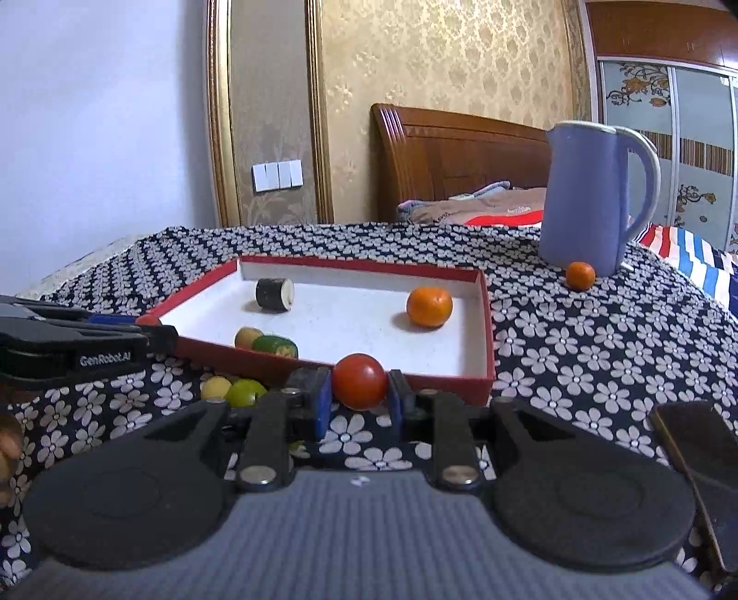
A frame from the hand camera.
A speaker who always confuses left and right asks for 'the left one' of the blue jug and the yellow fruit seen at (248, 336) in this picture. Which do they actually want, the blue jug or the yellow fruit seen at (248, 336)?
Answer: the blue jug
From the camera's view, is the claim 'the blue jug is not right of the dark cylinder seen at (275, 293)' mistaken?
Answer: yes
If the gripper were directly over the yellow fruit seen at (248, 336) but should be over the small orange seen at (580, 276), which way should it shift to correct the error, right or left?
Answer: right
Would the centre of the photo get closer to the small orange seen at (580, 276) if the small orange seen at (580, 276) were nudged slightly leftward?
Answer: yes
